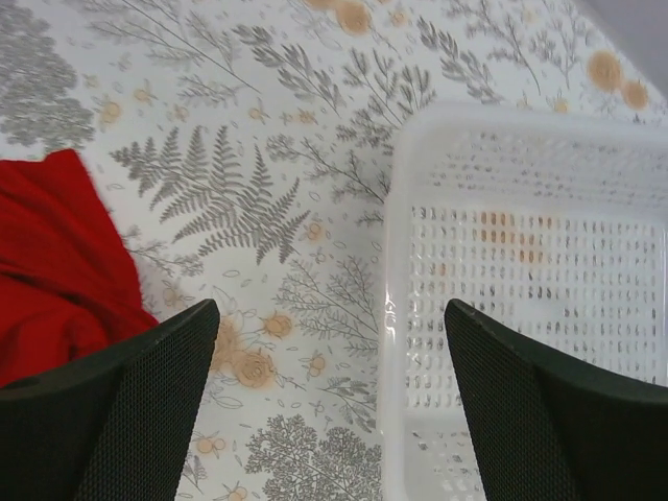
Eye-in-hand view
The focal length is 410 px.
The basket seen at column 527, row 216 — how far ahead of the fingertips along the approach axis?
18.8 cm
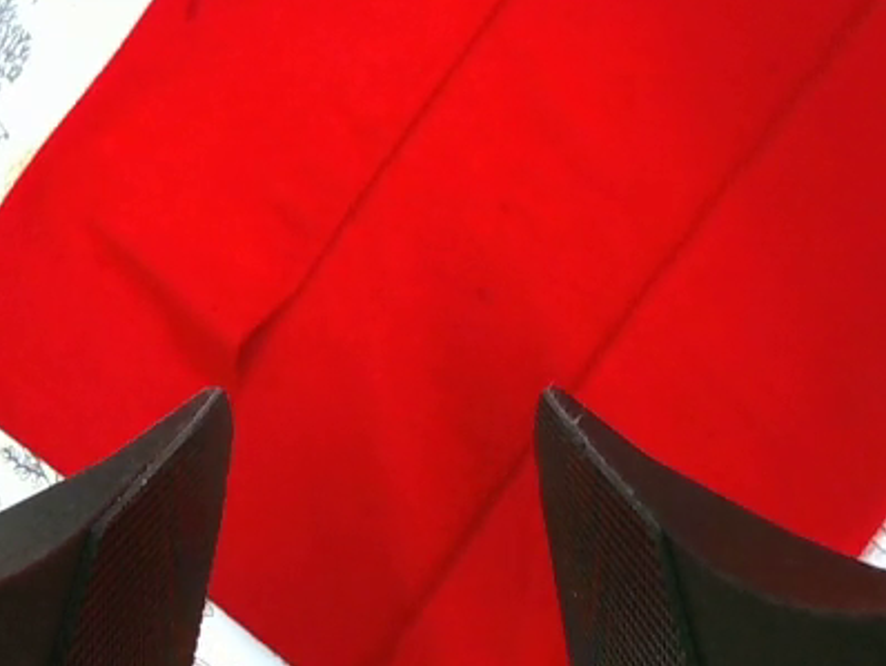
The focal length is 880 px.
The red cloth seen at column 657, row 85 — how far ahead of the fingertips along the approach axis?
12.4 cm
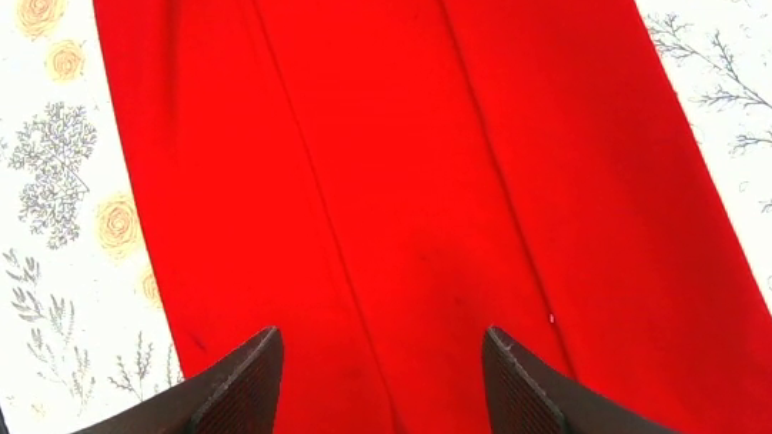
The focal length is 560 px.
The red cloth seen at column 405, row 134 — how far ahead of the fingertips along the approach axis?
14.2 cm
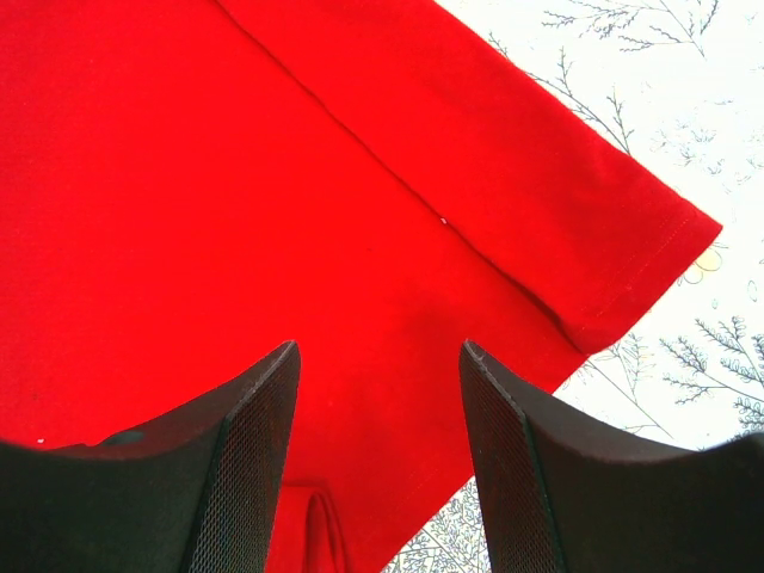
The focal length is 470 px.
The red t-shirt seen at column 236, row 178 — how far ahead of the fingertips along the approach axis?
13.9 cm
